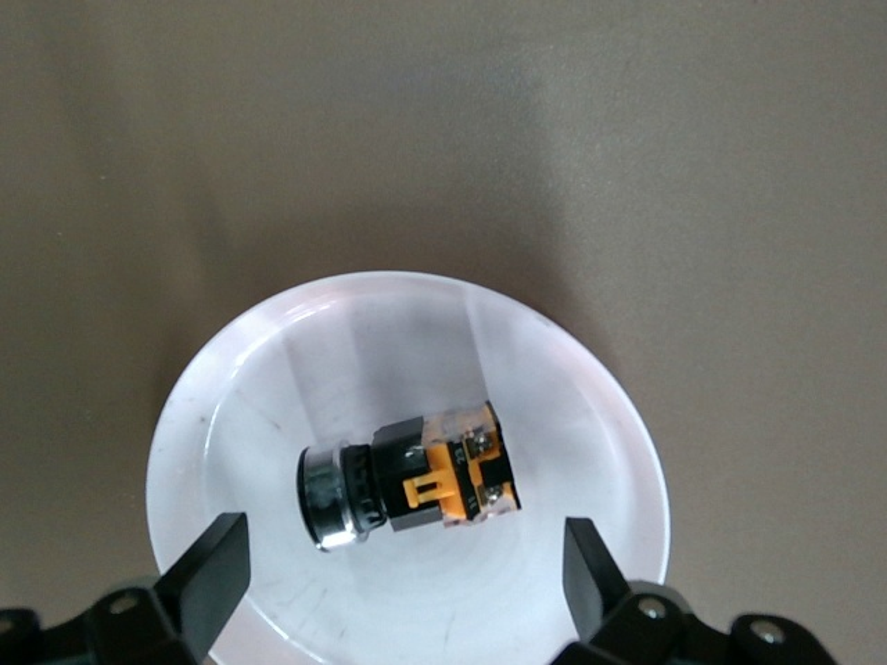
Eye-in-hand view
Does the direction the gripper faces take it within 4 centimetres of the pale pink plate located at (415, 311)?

No.

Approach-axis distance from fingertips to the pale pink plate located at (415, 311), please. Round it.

Along the tool axis, the pale pink plate located at (415, 311) sits beyond the tool tip by 3 centimetres.

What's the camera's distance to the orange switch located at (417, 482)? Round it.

The orange switch located at (417, 482) appears at a camera distance of 16 centimetres.

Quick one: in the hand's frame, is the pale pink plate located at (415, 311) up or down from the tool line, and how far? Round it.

In the end effector's frame, the vertical correction needed to align with the pale pink plate located at (415, 311) is 7 centimetres up.

